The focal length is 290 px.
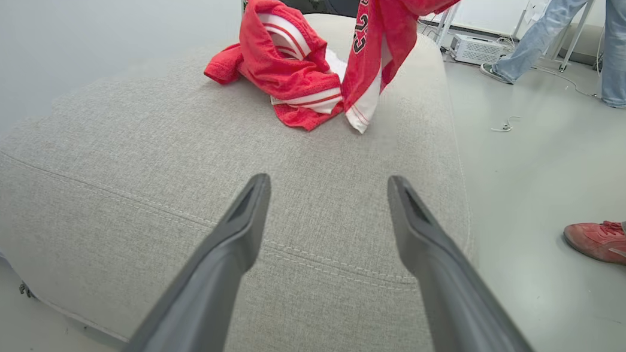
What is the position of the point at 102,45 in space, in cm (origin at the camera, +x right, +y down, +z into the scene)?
(-47.0, -29.1, 64.4)

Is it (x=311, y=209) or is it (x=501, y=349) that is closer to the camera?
(x=501, y=349)

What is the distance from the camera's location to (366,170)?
0.28 meters

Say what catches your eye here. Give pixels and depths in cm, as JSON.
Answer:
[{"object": "grey seat", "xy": [176, 160], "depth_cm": 26.9}]

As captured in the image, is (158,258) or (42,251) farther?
(42,251)

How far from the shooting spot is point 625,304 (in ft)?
1.93

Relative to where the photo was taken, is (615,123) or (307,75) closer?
(307,75)

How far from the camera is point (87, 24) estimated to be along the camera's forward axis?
597 millimetres

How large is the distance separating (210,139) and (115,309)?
193mm

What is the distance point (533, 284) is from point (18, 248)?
86.3 centimetres

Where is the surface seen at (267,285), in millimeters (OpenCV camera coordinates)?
(-34, 83, 224)

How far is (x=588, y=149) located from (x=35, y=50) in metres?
1.80

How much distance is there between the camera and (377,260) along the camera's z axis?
22.3 cm

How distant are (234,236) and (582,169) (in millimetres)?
1402

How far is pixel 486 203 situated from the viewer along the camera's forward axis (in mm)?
821

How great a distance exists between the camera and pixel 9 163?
28.2 cm

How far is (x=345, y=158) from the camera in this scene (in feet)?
0.93

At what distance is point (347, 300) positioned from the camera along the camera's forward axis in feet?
0.71
